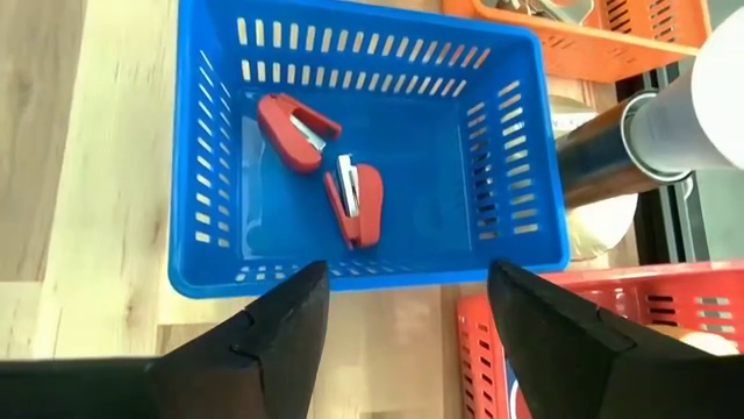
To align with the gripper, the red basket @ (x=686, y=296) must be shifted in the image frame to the left.
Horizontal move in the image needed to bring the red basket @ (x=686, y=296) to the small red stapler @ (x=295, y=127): left.
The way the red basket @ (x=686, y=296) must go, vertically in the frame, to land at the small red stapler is up.
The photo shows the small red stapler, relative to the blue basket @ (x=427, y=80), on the left.
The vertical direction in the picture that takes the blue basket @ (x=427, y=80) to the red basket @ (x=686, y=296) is down.
